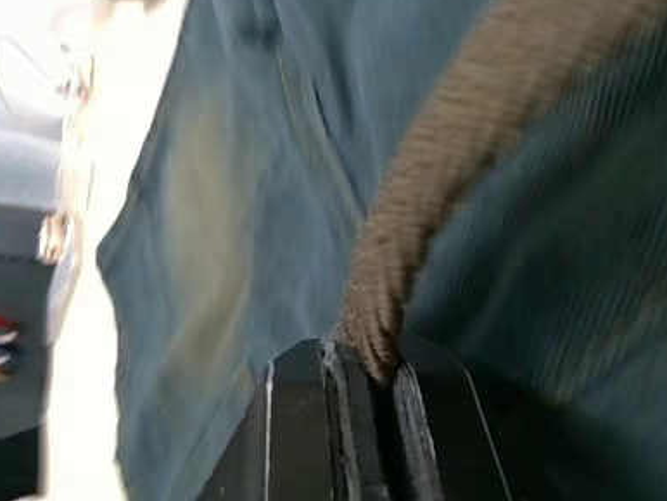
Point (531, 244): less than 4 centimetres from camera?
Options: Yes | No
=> No
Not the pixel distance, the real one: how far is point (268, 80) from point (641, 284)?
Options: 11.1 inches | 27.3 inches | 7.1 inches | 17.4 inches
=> 7.1 inches
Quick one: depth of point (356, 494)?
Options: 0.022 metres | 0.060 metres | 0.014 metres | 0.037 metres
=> 0.060 metres
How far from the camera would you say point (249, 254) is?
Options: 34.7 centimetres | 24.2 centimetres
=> 24.2 centimetres
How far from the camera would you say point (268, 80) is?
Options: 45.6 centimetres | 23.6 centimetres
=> 23.6 centimetres
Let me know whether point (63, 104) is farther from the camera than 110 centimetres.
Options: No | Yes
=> No
